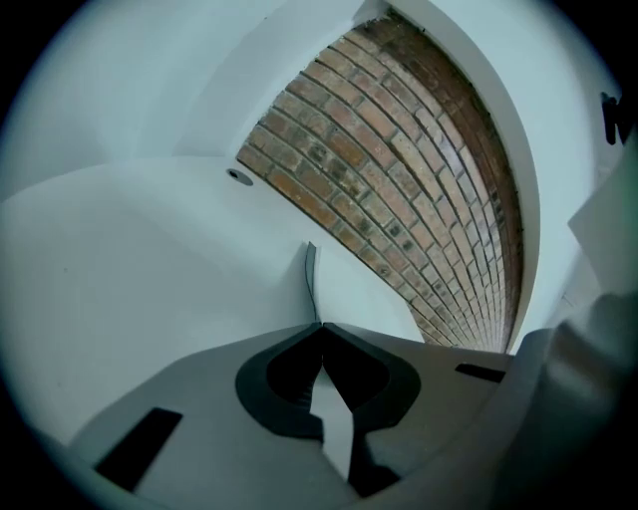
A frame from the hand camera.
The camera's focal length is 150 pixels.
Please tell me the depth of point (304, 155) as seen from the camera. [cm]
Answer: About 35.8 cm from the camera.
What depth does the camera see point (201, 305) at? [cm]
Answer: Around 9.8 cm.
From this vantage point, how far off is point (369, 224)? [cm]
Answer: Point (369, 224) sits about 44.3 cm away.
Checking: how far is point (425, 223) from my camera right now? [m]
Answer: Around 0.433 m.
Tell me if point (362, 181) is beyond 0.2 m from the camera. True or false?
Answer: True
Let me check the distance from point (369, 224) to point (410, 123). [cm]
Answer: Just about 32.0 cm.
